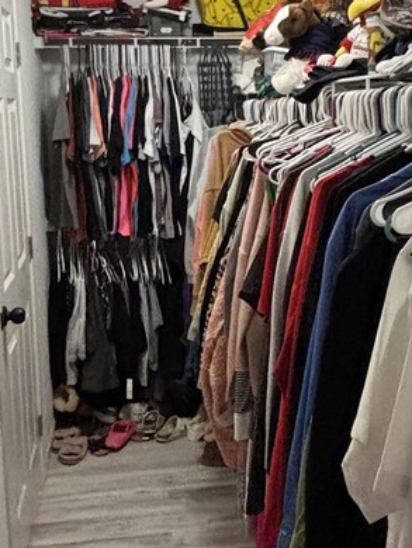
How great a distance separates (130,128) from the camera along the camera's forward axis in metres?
3.16

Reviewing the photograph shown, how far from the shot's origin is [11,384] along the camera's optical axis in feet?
7.36

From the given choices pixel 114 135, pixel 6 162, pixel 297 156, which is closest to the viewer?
pixel 297 156

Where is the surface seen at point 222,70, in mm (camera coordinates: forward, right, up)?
(3399, 91, 1082)

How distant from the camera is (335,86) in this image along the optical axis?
6.54 ft

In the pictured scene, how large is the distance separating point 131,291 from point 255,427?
1.77 metres

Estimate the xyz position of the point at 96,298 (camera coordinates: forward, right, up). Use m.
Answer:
(3.38, -0.56, -0.12)

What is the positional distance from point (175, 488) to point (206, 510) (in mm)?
227

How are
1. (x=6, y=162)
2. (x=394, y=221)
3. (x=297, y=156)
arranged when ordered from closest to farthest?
(x=394, y=221) → (x=297, y=156) → (x=6, y=162)

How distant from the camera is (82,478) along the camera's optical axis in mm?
2952

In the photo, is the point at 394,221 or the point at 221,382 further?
the point at 221,382

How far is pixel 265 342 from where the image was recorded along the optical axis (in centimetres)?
179

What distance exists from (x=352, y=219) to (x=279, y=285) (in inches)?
15.0

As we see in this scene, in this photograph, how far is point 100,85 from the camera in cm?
319

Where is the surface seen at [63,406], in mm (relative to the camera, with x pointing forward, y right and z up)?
(3326, -700, -650)

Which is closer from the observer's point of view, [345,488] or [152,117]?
[345,488]

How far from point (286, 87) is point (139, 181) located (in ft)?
3.87

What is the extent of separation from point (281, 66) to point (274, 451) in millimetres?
1576

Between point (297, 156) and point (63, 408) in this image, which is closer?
point (297, 156)

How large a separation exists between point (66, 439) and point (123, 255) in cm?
96

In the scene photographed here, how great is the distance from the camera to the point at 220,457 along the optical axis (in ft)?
9.80

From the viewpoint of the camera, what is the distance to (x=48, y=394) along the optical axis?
321cm

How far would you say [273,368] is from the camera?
1553 millimetres
